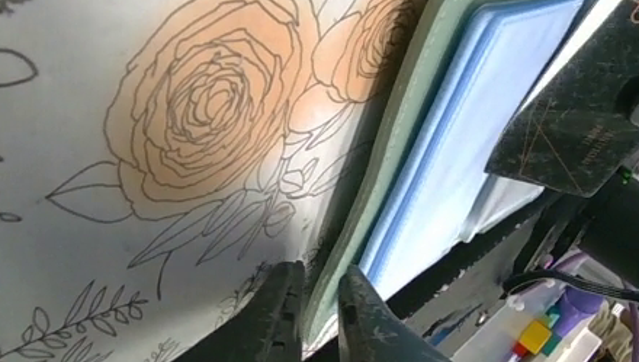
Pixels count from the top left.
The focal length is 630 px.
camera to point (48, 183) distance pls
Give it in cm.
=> Roughly 8.1 cm from the viewpoint.
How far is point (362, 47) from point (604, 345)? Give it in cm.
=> Around 147.9 cm.
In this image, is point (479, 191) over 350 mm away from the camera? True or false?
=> false
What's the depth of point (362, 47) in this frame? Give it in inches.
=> It's about 4.6 in away.
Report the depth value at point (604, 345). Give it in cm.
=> It's 139.1 cm away.
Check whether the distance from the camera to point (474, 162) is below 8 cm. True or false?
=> false
